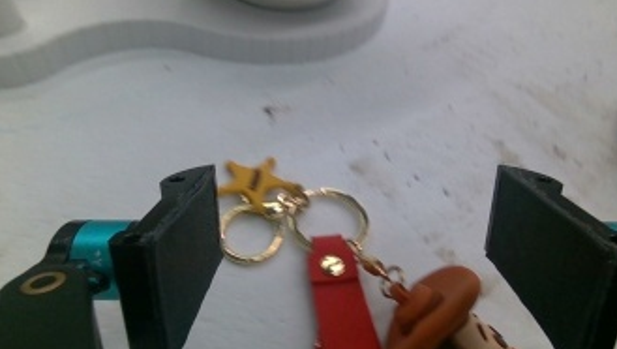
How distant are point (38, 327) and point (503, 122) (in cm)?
21.6

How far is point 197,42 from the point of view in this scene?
20.9cm

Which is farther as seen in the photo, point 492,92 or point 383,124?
point 492,92

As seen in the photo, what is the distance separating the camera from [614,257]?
0.065m

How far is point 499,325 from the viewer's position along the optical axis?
0.138 m

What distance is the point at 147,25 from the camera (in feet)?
0.674

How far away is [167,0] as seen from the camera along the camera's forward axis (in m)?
0.218

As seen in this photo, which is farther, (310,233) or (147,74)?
(147,74)

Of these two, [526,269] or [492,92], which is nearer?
[526,269]

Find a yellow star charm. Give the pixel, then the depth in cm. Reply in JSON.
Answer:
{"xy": [252, 181], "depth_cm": 16.1}

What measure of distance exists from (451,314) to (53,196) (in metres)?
0.140

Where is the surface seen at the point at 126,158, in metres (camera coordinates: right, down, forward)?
(-0.072, -0.006, 0.163)

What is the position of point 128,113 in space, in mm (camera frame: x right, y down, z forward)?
(-78, -26, 179)

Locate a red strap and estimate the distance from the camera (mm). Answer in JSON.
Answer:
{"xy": [347, 329], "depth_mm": 123}

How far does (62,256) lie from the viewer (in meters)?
0.075

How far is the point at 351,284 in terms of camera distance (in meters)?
0.133

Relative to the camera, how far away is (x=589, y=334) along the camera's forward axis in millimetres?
69

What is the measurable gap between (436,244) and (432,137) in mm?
61

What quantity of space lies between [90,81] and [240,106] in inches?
2.70
